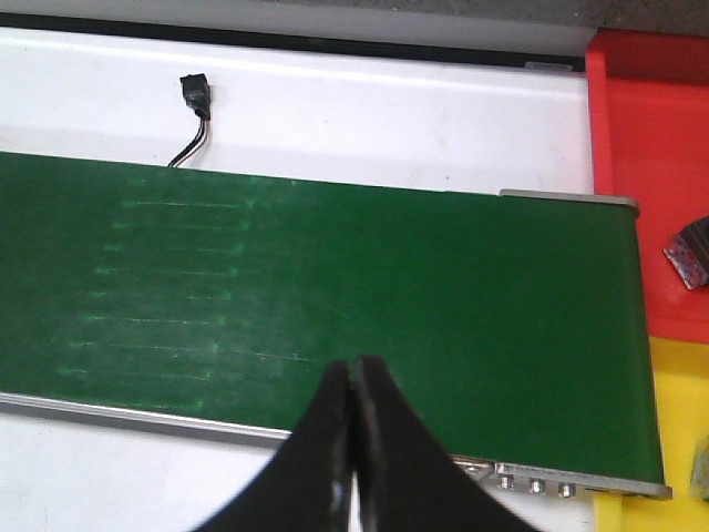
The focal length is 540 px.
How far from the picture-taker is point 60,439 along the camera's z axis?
1.110ft

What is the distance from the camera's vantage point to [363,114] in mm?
445

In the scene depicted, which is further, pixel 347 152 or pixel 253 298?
pixel 347 152

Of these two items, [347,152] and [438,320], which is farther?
[347,152]

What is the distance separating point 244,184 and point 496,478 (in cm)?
21.4

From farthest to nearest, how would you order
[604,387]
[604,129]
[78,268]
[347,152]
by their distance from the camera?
[347,152]
[604,129]
[78,268]
[604,387]

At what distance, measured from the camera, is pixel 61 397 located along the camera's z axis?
28.1 cm

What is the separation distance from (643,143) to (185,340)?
0.358m

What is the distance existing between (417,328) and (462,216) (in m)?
0.074

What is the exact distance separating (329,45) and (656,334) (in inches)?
13.48

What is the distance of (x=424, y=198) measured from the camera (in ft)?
1.059

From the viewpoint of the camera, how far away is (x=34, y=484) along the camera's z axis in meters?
0.326

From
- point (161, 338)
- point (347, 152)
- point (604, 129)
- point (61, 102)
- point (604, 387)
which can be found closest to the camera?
point (604, 387)

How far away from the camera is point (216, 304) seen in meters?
0.300

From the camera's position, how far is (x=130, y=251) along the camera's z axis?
317 millimetres

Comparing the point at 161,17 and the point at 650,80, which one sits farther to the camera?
the point at 161,17

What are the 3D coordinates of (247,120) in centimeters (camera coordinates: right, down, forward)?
(-8.4, -10.9, 44.8)

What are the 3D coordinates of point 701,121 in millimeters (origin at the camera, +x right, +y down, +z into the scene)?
(271, -102, 424)

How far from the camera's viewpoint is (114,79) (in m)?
0.475

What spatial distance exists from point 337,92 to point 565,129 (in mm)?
185

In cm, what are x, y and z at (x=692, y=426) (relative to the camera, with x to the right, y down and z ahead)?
(20.1, 10.2, 32.3)

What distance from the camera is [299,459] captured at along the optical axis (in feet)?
0.250

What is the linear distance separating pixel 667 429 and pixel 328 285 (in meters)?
0.217
